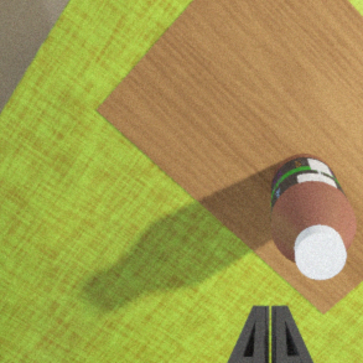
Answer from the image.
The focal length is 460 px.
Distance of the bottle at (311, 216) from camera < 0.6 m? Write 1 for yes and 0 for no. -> 1
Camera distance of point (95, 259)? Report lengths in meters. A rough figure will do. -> approx. 0.46 m
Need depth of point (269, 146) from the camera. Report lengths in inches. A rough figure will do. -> approx. 16 in
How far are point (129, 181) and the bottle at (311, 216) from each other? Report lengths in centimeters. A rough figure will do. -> approx. 20 cm
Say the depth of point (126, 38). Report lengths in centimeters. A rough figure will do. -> approx. 40 cm
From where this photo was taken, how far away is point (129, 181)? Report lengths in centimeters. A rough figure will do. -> approx. 44 cm
